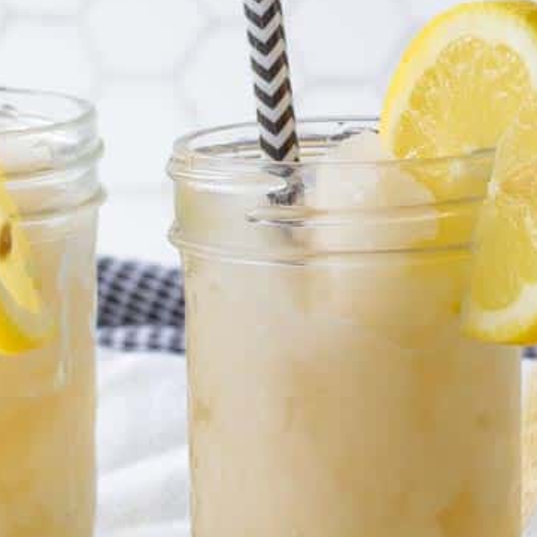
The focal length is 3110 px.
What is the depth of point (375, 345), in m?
0.586
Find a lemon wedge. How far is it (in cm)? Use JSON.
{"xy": [536, 155], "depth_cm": 58.5}
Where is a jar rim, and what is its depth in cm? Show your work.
Position in the image: (312, 134)
Opposite edges: (172, 152), (494, 155)
Apparent size = √((494 - 172)² + (155 - 152)²) = 322 px
Real size ≈ 6.3 cm
Depth = focal length · real size / apparent size = 3110 · 6.3 / 322 = 60.8 cm
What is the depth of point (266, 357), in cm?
59.2
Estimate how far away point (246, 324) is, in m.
0.594
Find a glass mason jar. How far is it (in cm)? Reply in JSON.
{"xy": [343, 407], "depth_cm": 58.7}
